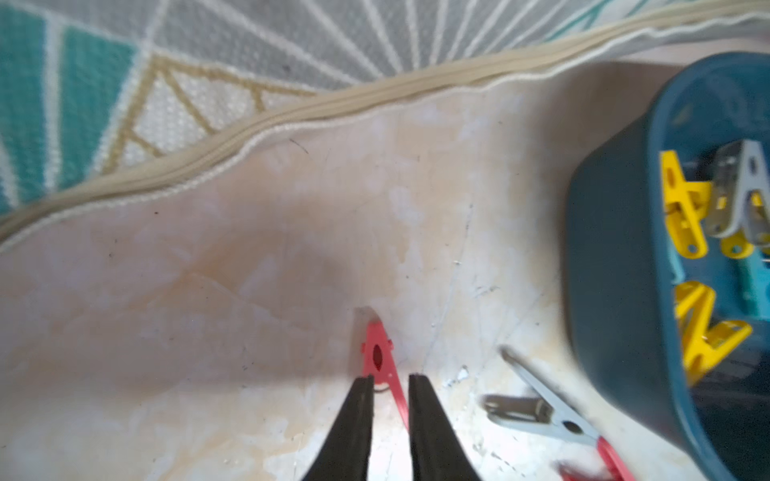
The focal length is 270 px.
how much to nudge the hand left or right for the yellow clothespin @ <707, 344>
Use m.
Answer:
0.173 m to the right, approximately.
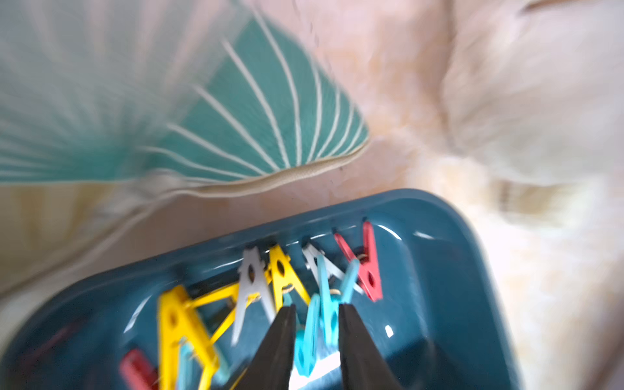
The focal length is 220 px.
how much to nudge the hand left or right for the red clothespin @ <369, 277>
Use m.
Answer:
0.045 m to the right, approximately.
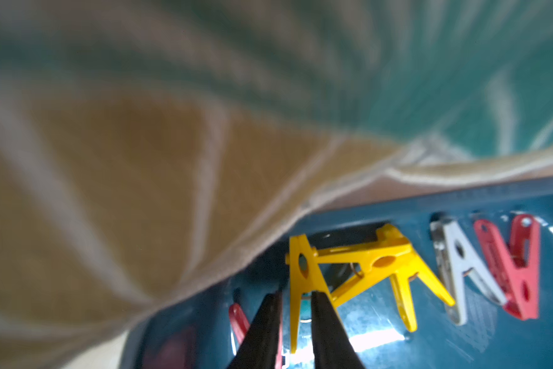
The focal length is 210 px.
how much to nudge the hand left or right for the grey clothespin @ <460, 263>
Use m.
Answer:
0.098 m to the right, approximately.
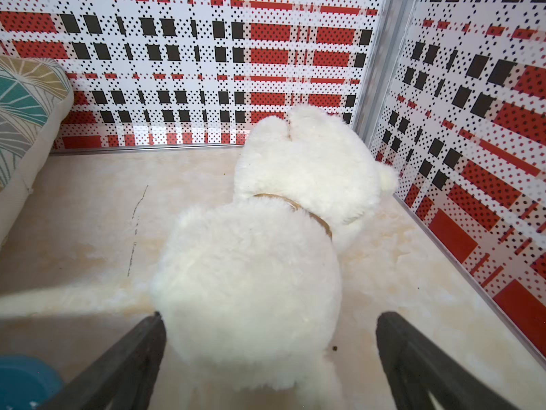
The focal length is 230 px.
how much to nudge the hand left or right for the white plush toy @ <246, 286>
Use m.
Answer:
0.012 m to the left, approximately.
